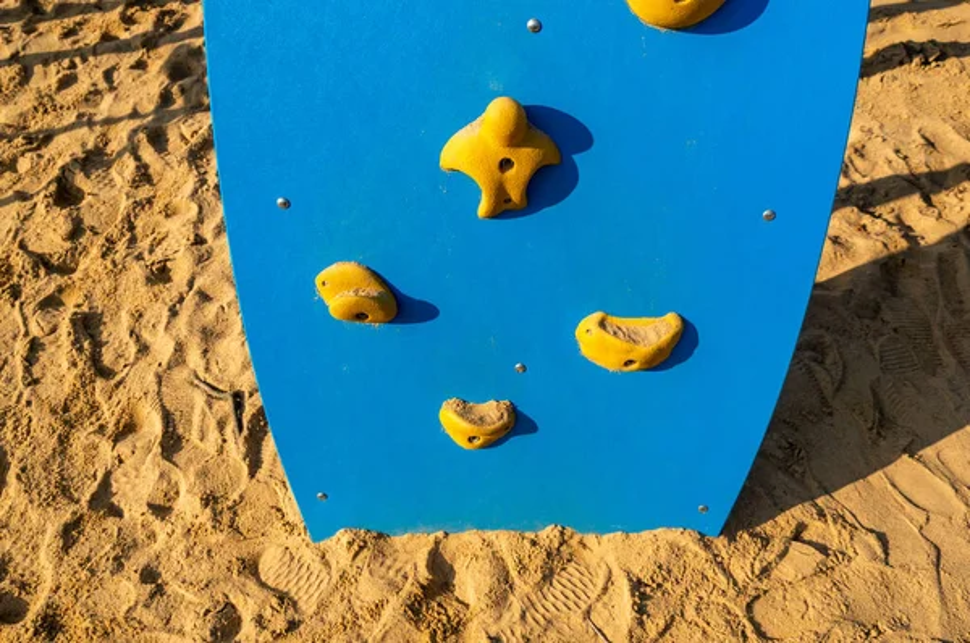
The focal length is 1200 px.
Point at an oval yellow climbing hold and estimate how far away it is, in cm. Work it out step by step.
Location: (628, 340)
Opposite edges: (576, 340), (679, 338)
Size in the image = sqrt((679 - 576)^2 + (340 - 338)^2) = 103 px
Actual size ≈ 14.2 cm
Depth = focal length * actual size / size in the image = 1200 * 14.2 / 103 = 165.4 cm
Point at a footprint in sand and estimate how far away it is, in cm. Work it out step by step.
Location: (295, 575)
Opposite edges: (261, 556), (324, 592)
Size in the image = sqrt((324 - 261)^2 + (592 - 556)^2) = 73 px
Actual size ≈ 11.7 cm
Depth = focal length * actual size / size in the image = 1200 * 11.7 / 73 = 192.3 cm
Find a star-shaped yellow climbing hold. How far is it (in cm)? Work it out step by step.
Location: (500, 155)
Opposite edges: (487, 217), (511, 99)
Size in the image = sqrt((511 - 487)^2 + (217 - 99)^2) = 120 px
Actual size ≈ 15.1 cm
Depth = focal length * actual size / size in the image = 1200 * 15.1 / 120 = 151.0 cm
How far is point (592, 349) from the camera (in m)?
1.669
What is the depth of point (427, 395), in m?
1.761
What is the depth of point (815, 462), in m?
2.049
